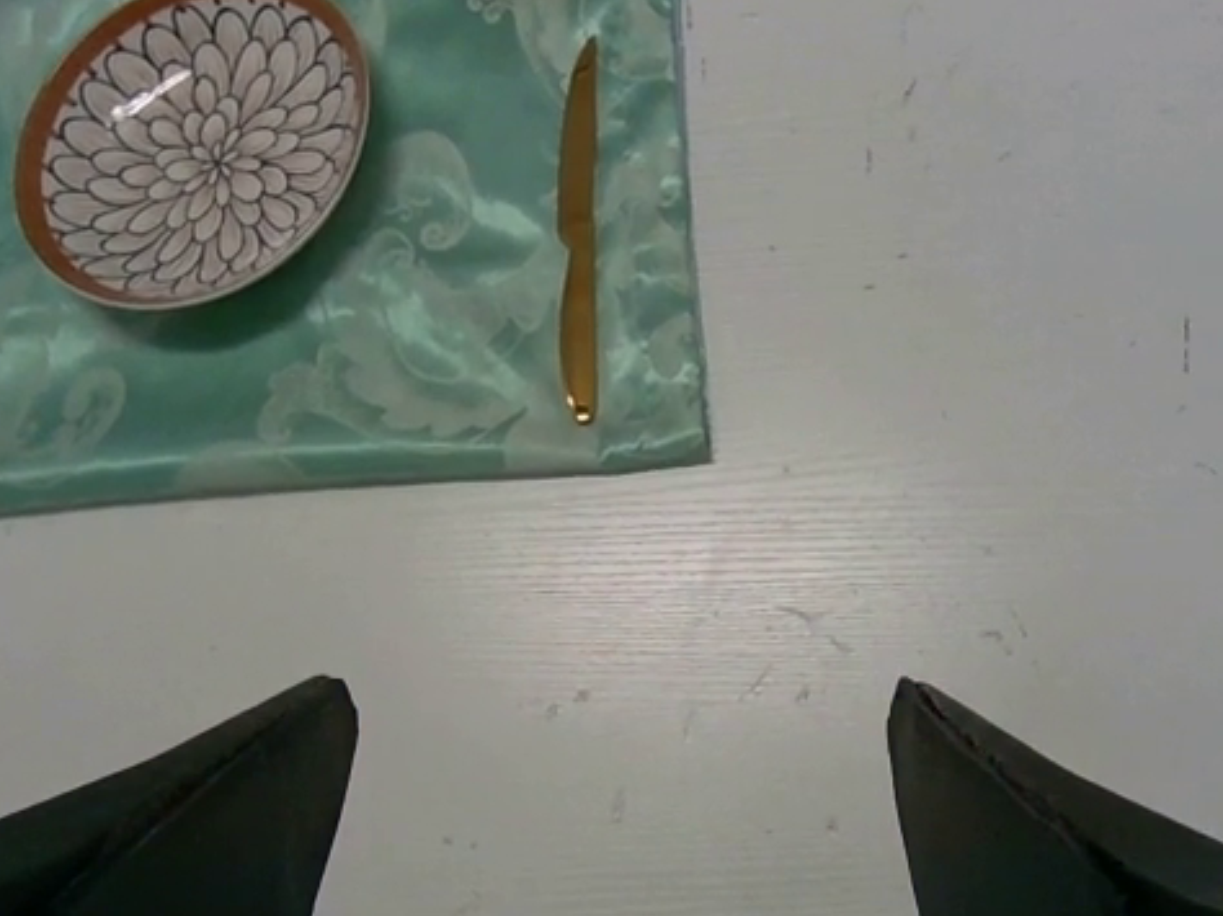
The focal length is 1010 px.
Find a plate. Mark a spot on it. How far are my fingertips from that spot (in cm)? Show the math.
Where the fingertips would meet: pixel (618, 703), depth ≈ 14.9 cm
Plate: pixel (192, 135), depth ≈ 55.9 cm
Forward = object depth - fingertip depth = 55.9 - 14.9 = 41.0 cm
Right of the fingertips ≈ -25.6 cm
Down from the fingertips ≈ -27.1 cm
Distance = sqrt(forward^2 + right^2 + down^2) = sqrt(41.0^2 + (-25.6)^2 + (-27.1)^2) = 55.4 cm
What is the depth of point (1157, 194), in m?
0.460
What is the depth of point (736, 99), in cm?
51.2
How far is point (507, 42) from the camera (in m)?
0.540
